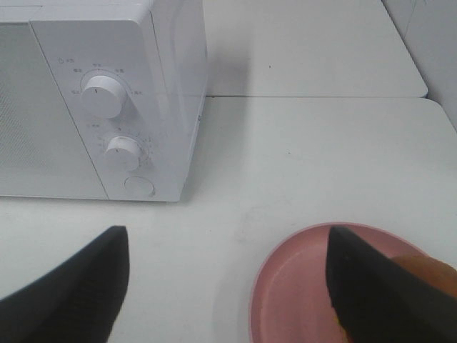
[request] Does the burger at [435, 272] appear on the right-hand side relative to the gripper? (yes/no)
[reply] Yes
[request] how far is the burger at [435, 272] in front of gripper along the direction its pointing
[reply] The fingertips would come level with the burger at [435, 272] after a forward move of 12.7 centimeters.
